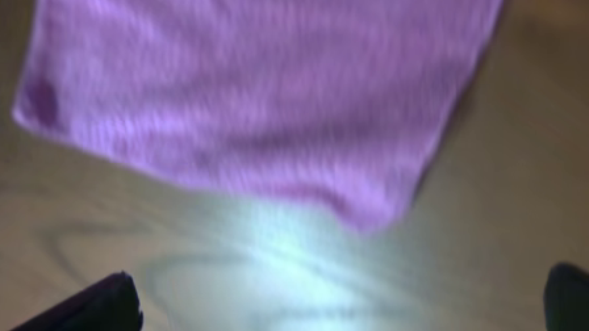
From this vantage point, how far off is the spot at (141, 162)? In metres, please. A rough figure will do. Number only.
0.32
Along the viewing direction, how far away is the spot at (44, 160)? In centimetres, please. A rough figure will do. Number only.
35
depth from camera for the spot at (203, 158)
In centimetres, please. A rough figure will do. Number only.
30
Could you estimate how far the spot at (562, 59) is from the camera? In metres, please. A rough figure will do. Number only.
0.21
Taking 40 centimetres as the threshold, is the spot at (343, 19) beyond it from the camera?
No.
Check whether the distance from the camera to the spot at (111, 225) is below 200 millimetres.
No.
